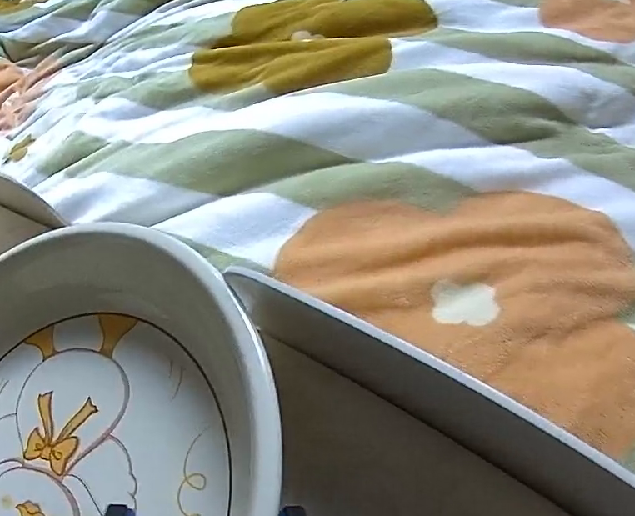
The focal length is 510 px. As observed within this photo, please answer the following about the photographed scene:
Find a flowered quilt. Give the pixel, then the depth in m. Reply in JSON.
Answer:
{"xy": [450, 100], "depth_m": 0.441}

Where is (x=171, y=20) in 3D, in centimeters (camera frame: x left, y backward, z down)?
(20.3, -73.4, -39.0)

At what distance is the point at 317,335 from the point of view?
116 millimetres

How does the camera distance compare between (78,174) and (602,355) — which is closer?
(602,355)

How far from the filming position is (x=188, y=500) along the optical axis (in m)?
0.12

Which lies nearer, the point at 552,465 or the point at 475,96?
the point at 552,465

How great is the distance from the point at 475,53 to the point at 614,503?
0.50m

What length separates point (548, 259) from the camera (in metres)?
0.35

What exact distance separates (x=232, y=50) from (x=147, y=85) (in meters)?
0.12

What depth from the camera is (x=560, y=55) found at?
18.35 inches

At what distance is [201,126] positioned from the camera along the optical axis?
524 mm

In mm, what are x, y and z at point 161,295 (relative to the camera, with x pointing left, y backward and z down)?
(46, -146, 10)

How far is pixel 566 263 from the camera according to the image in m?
0.34

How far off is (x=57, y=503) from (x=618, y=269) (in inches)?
14.68

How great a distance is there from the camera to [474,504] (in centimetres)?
10.2

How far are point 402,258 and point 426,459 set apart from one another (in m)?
0.27

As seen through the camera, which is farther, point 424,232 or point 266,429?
point 424,232

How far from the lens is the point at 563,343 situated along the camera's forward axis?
30.7cm
